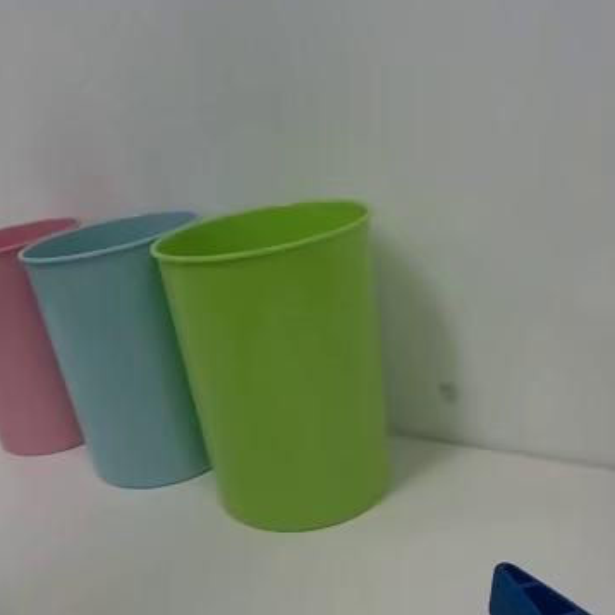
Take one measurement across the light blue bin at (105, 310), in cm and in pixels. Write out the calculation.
Real size ~ 26.5 cm
Opposite edges: (105, 221), (154, 485)
Apparent size = sqrt((154 - 105)**2 + (485 - 221)**2) = 269 px
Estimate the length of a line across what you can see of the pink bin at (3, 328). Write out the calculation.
Real size ~ 25.1 cm
Opposite edges: (3, 229), (5, 447)
Apparent size = sqrt((5 - 3)**2 + (447 - 229)**2) = 218 px
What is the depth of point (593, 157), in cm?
43.9
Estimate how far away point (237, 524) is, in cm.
54.9
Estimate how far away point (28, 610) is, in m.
0.496
